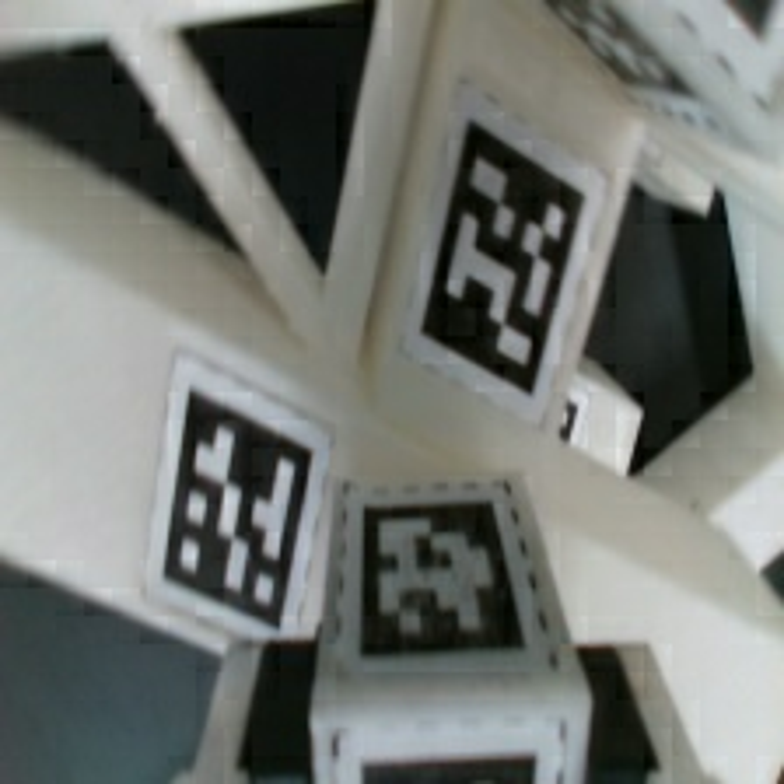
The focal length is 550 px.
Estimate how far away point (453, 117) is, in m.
0.086
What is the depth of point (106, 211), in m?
0.102
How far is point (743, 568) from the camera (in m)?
0.124
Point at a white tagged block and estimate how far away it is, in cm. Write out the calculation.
Pixel: (243, 474)
Edge pixels: (160, 489), (316, 511)
Size in pixels = sqrt((316 - 160)**2 + (511 - 489)**2) = 158 px
Physical size ~ 2.6 cm
Depth = focal length * physical size / size in pixels = 550 * 2.6 / 158 = 9.1 cm
